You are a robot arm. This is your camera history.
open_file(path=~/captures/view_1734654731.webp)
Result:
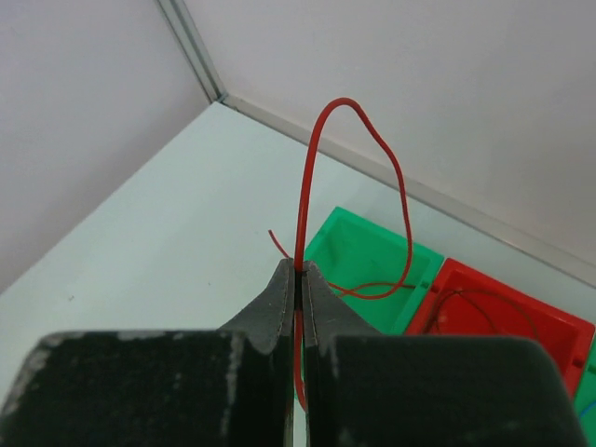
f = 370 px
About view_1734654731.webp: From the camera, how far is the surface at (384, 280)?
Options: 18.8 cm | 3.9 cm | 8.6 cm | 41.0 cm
41.0 cm
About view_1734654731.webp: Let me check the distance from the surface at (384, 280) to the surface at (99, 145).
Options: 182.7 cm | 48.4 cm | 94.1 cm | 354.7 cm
48.4 cm
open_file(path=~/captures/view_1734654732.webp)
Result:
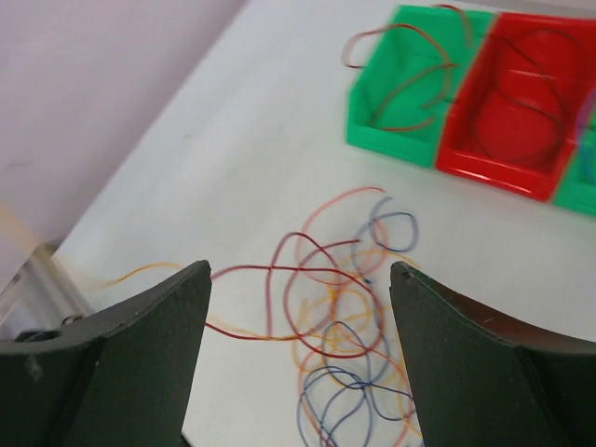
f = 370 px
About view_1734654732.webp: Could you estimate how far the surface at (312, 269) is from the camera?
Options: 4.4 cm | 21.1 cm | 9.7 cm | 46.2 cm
46.2 cm
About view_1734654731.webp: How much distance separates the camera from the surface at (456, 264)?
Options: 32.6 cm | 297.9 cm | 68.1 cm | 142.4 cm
32.6 cm
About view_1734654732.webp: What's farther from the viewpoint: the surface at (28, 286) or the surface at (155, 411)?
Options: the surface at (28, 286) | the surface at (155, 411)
the surface at (28, 286)
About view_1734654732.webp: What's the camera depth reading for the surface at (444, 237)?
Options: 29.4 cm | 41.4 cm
41.4 cm
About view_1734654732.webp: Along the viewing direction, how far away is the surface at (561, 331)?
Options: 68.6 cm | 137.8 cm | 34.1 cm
34.1 cm
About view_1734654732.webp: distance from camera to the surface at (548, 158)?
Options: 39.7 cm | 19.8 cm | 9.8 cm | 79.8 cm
39.7 cm
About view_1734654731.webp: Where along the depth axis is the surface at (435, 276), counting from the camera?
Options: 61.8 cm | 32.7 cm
32.7 cm
